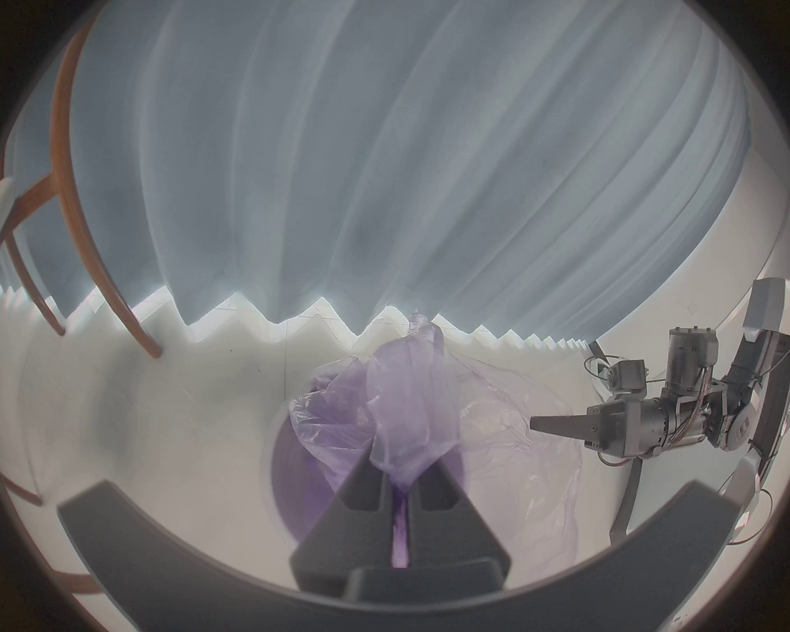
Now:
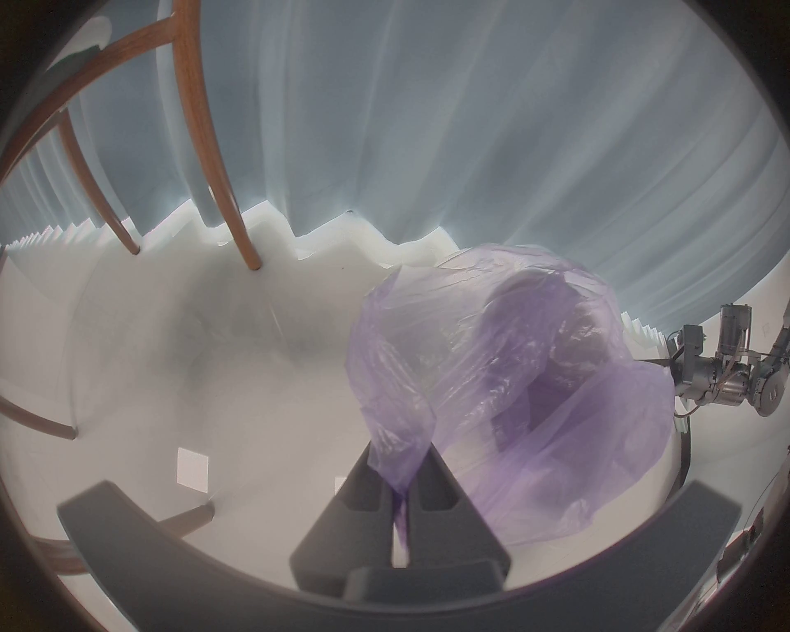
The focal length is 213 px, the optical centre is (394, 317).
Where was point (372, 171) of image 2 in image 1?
[244, 260]
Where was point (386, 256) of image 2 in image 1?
[270, 334]
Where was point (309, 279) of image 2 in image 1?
[202, 364]
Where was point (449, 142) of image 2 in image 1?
[294, 237]
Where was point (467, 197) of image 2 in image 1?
[338, 270]
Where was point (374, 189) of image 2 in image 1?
[249, 275]
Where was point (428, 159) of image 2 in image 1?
[277, 254]
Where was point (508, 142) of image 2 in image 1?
[362, 218]
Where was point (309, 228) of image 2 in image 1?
[197, 316]
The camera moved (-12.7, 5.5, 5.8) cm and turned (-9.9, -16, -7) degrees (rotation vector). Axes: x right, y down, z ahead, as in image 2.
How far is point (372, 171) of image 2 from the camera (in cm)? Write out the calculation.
Match in image 1: (244, 260)
Lens distortion: too large to triangulate
Depth: about 33.2 cm
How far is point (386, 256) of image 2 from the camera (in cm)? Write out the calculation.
Match in image 1: (270, 334)
Lens distortion: too large to triangulate
Depth: about 44.8 cm
